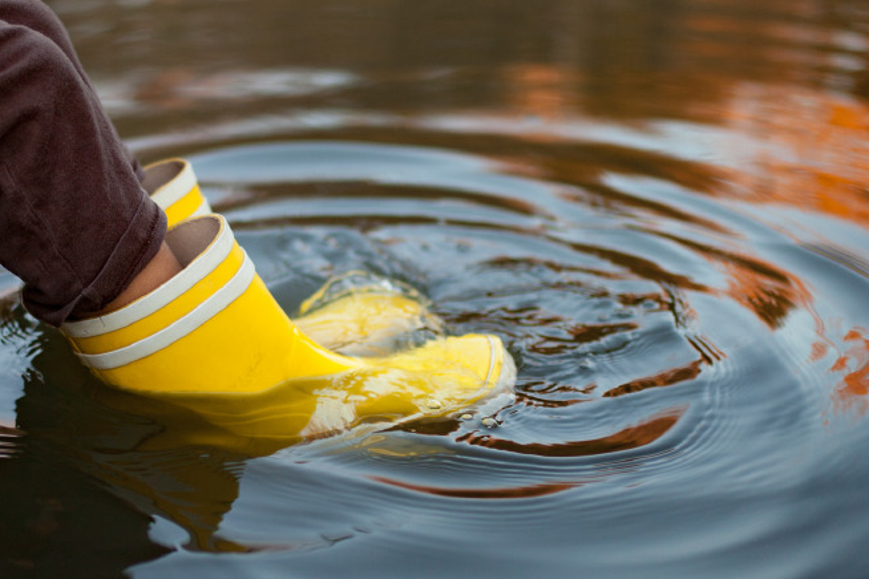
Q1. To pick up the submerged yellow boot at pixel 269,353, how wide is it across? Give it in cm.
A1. 10.7 cm

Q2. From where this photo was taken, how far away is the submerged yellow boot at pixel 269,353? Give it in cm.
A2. 87.6 cm

